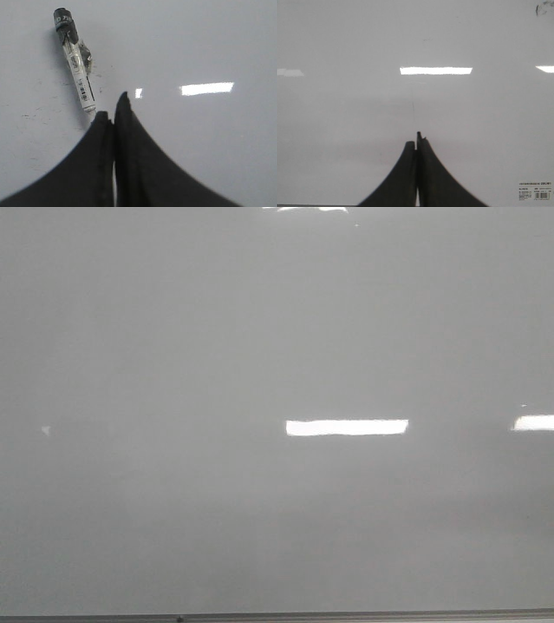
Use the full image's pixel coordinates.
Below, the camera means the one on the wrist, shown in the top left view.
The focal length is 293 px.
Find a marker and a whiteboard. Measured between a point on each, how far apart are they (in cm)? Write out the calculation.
Marker: pixel (77, 69), depth: about 32.1 cm
Whiteboard: pixel (223, 24), depth: about 34.4 cm
Offset across the image: about 17.6 cm
Depth offset = 34.4 - 32.1 = 2.3 cm
Total distance = sqrt(offset across the image^2 + depth offset^2) = sqrt(17.6^2 + 2.3^2) = 17.7 cm
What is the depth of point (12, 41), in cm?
33.8
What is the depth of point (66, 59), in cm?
32.8
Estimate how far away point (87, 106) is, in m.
0.314
